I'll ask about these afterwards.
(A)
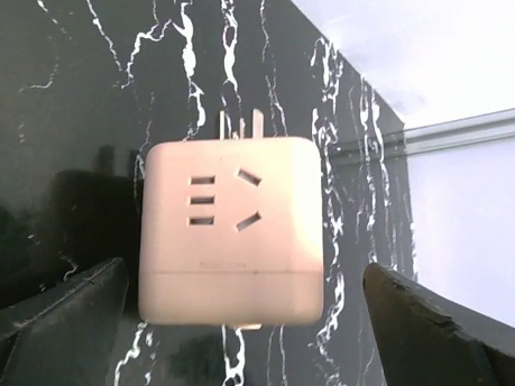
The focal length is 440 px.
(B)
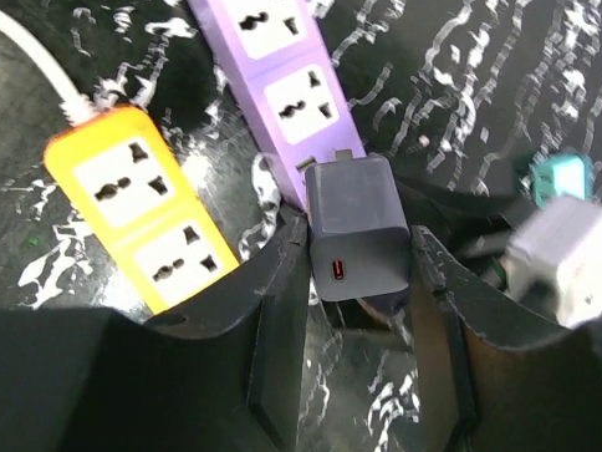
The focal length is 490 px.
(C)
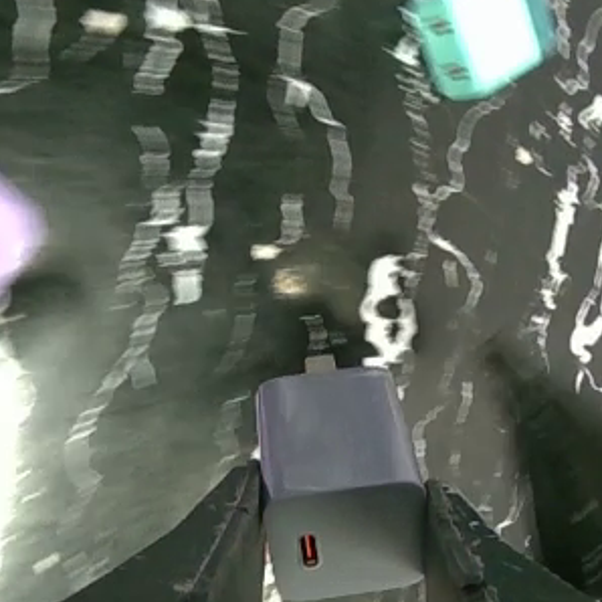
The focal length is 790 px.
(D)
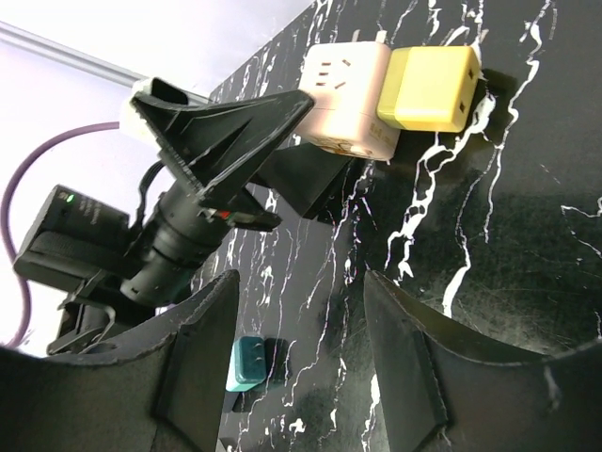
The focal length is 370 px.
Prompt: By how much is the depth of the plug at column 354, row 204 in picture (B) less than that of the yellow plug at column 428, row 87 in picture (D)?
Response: 0.054 meters

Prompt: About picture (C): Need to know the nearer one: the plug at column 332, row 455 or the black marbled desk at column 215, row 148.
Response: The plug

